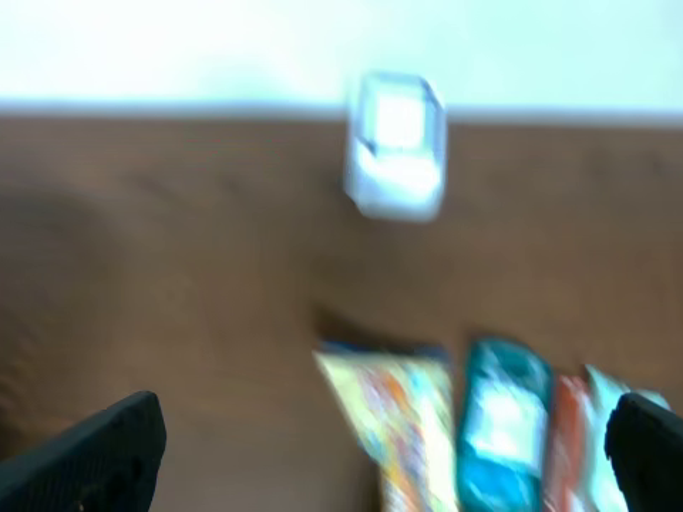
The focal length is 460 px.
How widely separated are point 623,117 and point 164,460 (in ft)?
2.19

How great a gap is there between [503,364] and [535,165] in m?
0.27

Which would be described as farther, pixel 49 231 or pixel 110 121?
pixel 110 121

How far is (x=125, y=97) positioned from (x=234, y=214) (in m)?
0.19

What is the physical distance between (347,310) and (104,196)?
275mm

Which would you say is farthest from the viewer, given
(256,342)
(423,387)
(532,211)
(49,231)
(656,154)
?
(656,154)

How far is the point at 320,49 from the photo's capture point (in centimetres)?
48.8

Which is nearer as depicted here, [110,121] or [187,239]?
[187,239]

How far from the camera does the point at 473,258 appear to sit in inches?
19.00

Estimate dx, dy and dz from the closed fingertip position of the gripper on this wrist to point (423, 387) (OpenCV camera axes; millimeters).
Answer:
(60, 75, 283)

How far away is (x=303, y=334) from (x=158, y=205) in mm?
204

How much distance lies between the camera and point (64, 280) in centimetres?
45.0

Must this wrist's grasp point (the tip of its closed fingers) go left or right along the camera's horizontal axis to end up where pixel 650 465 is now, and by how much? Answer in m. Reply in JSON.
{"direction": "right", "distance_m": 0.046}

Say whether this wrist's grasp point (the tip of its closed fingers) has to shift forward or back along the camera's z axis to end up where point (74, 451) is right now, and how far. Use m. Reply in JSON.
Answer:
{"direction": "back", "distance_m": 0.020}

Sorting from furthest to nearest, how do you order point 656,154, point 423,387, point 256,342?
point 656,154 > point 256,342 > point 423,387

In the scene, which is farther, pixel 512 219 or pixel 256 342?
pixel 512 219

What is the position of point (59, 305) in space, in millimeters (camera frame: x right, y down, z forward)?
(-254, 44, 439)

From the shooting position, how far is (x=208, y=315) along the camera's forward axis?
17.35 inches

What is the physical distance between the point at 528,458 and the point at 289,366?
21.8 centimetres

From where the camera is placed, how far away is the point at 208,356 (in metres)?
0.42

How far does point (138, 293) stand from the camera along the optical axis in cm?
44.7

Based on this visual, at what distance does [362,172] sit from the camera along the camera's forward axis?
17.95 inches

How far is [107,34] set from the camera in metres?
0.47

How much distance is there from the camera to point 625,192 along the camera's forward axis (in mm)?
535

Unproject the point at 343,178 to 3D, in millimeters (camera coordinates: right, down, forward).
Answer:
(3, -86, 519)

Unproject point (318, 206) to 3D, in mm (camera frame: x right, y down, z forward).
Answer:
(-24, -52, 501)

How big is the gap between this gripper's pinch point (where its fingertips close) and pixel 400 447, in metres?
0.27
